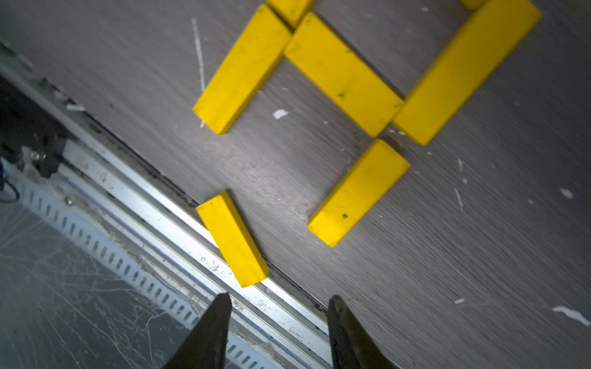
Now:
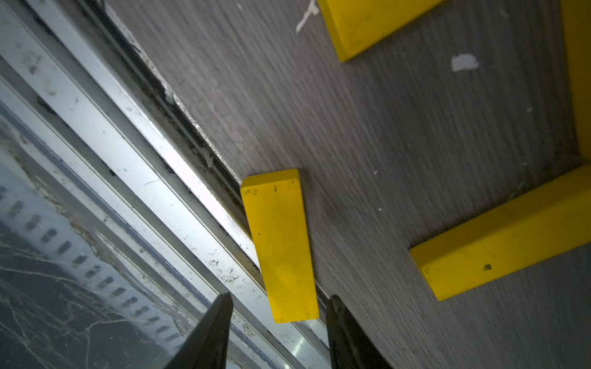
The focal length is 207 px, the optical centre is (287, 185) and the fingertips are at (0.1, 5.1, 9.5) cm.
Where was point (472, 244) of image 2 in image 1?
[327, 204]
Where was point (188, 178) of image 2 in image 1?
[178, 213]
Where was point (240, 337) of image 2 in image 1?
[235, 312]
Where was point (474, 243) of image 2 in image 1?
[328, 203]
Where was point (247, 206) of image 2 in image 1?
[202, 216]
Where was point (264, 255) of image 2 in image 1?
[219, 243]
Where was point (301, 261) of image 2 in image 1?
[239, 240]
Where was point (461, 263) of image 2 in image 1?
[328, 217]
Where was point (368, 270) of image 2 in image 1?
[292, 241]
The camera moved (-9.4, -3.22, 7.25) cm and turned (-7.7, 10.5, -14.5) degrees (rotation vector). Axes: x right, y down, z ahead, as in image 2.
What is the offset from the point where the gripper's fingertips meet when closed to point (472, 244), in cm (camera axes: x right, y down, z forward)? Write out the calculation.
In image 1: (327, 204)
Lens distortion: small
Without the rotation = (327, 204) rotated by (7.7, -10.5, 14.5) degrees = (286, 181)
Parallax in x = 286 - 472 = -186 px
Pixels from centre = 286 - 287 = -1 px
Depth = (focal length · move right - pixels from centre · move ahead) / parallax = (207 · (-9.4) - (-1) · 7.25) / (-186) = (-1945.8 - (-7.25)) / (-186) = -1938.55 / (-186) = 10.4 cm
Right of the camera ≈ 9.4 cm
Down from the camera ≈ 2.8 cm
Offset = (right, down, depth) - fingertips = (9.4, 2.8, 10.4) - (0.1, 5.1, 9.5) = (9.3, -2.3, 0.9) cm
Would the fingertips close on that exact spot? no
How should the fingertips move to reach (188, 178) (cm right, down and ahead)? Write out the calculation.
In image 1: (178, 213)
Lens distortion: small
Without the rotation = (178, 213) rotated by (7.7, -10.5, 14.5) degrees = (124, 150)
Parallax in x = 124 - 188 = -64 px
Pixels from centre = 124 - 287 = -163 px
Depth = (focal length · move right - pixels from centre · move ahead) / parallax = (207 · (-9.4) - (-163) · 7.25) / (-64) = (-1945.8 - (-1181.75)) / (-64) = -764.05 / (-64) = 11.9 cm
Right of the camera = (x - centre x) · depth / focal length = (188 - 287) · 11.9 / 207 = -5.7 cm
Down from the camera = (y - centre y) · depth / focal length = (178 - 185) · 11.9 / 207 = -0.4 cm
Offset = (right, down, depth) - fingertips = (-5.7, -0.4, 11.9) - (0.1, 5.1, 9.5) = (-5.8, -5.5, 2.4) cm
Would the fingertips close on that exact spot? no
